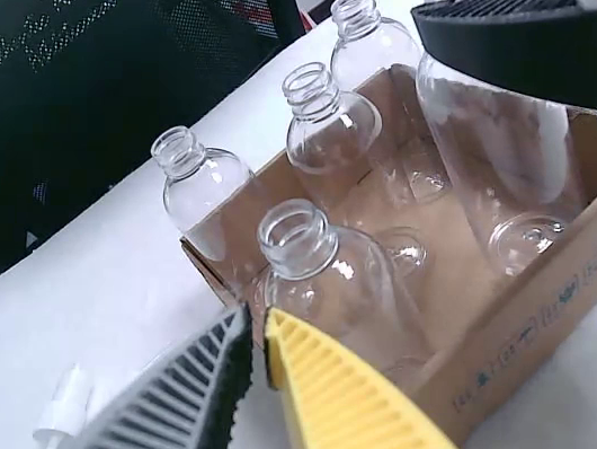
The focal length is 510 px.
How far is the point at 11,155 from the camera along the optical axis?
0.550 metres

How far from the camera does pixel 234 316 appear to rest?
0.129 m

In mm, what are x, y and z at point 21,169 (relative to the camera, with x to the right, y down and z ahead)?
(-310, -61, 566)

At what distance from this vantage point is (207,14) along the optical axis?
0.608 meters

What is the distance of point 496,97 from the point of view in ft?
0.511

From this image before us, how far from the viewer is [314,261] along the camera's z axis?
0.151 metres

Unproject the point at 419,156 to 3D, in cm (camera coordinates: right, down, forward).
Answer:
(7.2, -4.1, 30.6)

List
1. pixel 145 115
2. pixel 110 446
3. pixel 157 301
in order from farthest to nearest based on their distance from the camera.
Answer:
pixel 145 115 → pixel 157 301 → pixel 110 446

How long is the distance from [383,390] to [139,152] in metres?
0.572

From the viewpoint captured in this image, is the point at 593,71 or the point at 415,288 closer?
the point at 593,71

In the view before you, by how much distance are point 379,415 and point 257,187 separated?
0.179 m

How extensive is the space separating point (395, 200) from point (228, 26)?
0.432 meters

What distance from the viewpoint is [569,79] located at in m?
0.105

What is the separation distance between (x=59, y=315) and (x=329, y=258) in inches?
12.33

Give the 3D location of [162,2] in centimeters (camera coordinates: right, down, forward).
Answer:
(-15.0, -24.4, 56.1)

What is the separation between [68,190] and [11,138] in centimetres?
9.0

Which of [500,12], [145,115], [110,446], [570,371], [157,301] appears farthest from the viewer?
[145,115]

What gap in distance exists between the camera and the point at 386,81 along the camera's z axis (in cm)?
26.2

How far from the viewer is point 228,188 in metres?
0.241

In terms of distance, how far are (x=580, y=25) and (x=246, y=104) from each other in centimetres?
40.6

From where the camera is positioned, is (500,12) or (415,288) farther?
(415,288)

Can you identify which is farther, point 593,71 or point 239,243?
point 239,243

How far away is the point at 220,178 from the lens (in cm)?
23.7
